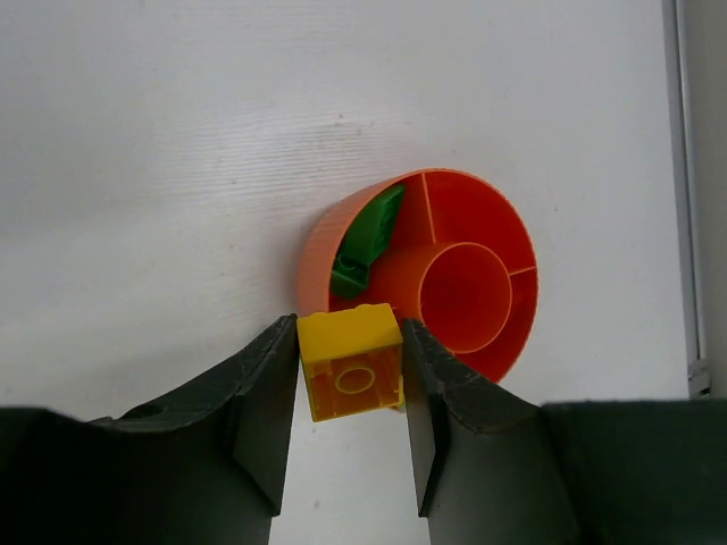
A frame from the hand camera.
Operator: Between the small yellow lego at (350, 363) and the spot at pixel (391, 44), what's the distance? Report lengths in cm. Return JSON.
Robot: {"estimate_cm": 29.5}
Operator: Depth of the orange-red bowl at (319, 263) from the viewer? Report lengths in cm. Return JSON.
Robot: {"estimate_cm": 25.5}
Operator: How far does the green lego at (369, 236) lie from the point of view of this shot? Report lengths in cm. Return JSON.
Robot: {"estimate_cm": 26.7}
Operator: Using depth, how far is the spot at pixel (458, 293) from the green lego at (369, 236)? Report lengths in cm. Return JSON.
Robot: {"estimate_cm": 6.8}
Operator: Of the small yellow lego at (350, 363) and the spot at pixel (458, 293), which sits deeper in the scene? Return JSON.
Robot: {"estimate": "spot at pixel (458, 293)"}
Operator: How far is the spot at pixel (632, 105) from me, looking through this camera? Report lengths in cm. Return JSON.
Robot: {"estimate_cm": 45.2}
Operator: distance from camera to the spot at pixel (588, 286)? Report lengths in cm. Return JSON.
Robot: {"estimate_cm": 44.4}
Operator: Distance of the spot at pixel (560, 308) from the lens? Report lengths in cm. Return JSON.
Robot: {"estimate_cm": 43.1}
